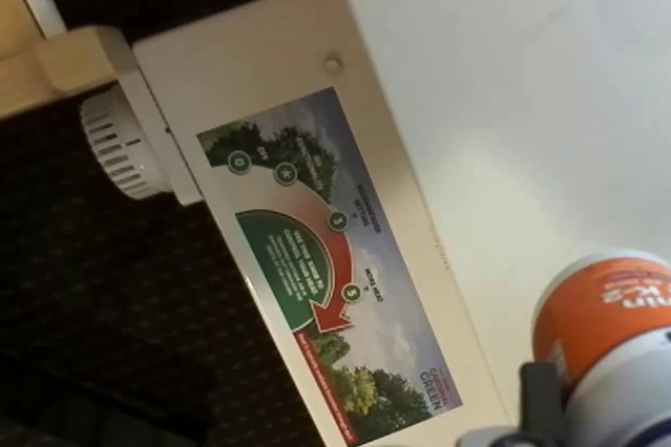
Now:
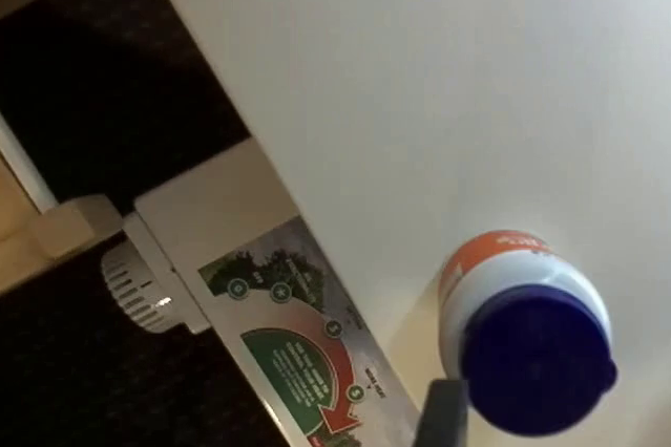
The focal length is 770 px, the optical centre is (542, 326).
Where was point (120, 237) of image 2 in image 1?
[110, 85]
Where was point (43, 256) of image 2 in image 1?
[47, 87]
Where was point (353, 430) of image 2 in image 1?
[343, 332]
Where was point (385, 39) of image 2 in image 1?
out of view
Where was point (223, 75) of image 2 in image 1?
out of view
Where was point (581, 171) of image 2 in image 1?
out of view
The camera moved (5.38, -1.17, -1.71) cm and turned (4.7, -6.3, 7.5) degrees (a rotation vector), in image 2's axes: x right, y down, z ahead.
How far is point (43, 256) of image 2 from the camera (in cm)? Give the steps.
Match in image 1: (47, 87)
Lens distortion: small
Corrected for the turn = (47, 87) rotated by (-4.7, 6.3, -7.5) degrees = (146, 223)
Shift in x = 146 − 43 = 103 px
Pixels from centre = 146 − 542 = -396 px
Depth = (focal length × move right − pixels from centre × move ahead) ÷ shift = (770 × 5.38 − (-396) × (-1.71)) ÷ 103 = (4142.6 − 677.16) ÷ 103 = 3465.44 ÷ 103 = 33.6 cm
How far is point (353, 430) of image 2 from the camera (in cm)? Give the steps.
Match in image 1: (343, 332)
Lens distortion: small
Corrected for the turn = (343, 332) rotated by (-4.7, 6.3, -7.5) degrees = (437, 414)
Shift in x = 437 − 353 = 84 px
Pixels from centre = 437 − 542 = -105 px
Depth = (focal length × move right − pixels from centre × move ahead) ÷ shift = (770 × 5.38 − (-105) × (-1.71)) ÷ 84 = (4142.6 − 179.55) ÷ 84 = 3963.05 ÷ 84 = 47.2 cm
